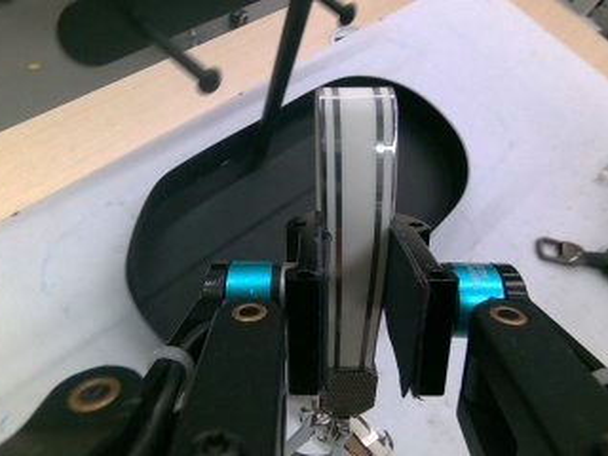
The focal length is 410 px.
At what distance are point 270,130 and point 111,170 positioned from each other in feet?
0.41

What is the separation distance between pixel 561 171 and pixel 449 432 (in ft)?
0.95

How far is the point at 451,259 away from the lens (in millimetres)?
338

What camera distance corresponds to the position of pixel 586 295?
0.35 m

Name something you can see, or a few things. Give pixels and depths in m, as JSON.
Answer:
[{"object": "black oval tray", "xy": [198, 249], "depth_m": 0.299}, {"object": "thin black stand", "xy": [285, 65], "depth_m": 0.250}]

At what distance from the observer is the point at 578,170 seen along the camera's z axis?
0.42 metres

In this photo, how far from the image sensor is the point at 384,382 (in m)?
0.28

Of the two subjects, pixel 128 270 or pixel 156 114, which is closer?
pixel 128 270

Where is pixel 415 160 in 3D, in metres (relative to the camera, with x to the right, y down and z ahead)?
(0.102, -0.062, 0.376)

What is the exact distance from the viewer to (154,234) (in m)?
0.29

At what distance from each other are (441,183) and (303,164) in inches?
5.05

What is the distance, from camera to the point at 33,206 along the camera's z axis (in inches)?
11.45

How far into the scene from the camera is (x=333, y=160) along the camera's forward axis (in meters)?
0.09

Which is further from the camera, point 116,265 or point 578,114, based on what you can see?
point 578,114

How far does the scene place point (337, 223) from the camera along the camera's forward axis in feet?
0.30

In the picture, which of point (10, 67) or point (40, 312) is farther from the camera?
point (10, 67)

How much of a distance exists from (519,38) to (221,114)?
15.37 inches

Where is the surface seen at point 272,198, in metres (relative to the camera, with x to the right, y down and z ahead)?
(-0.025, -0.023, 0.328)
